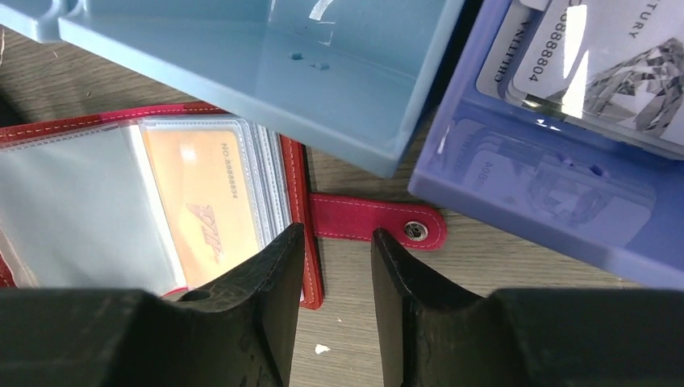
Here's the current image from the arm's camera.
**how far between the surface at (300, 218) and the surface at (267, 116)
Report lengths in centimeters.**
9.7

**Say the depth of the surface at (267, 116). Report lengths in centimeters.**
6.1

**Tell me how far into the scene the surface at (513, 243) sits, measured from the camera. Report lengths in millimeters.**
134

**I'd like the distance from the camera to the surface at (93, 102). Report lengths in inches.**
7.2

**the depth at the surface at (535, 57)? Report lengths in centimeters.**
9.6

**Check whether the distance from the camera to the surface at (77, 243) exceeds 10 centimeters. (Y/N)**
Y.

